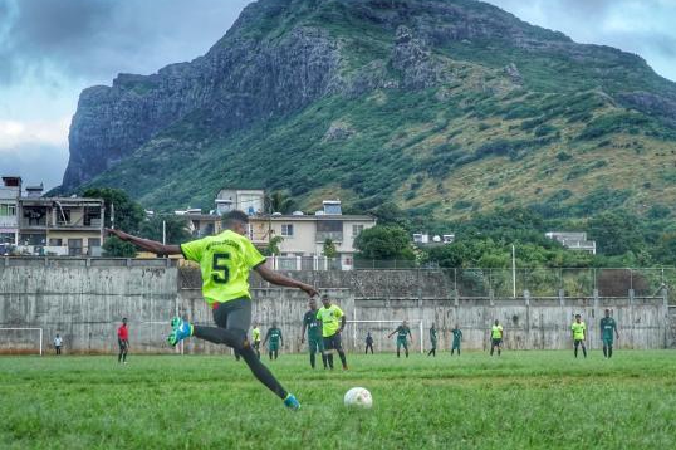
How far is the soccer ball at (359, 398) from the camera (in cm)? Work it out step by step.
Endpoints: (343, 397), (372, 397)
Physical size ≈ 33.1 cm
Apparent size = 372 - 343 = 29 px
Focal length ≈ 1150 px
Depth = focal length · physical size / apparent size = 1150 · 33.1 / 29 = 1312.6 cm
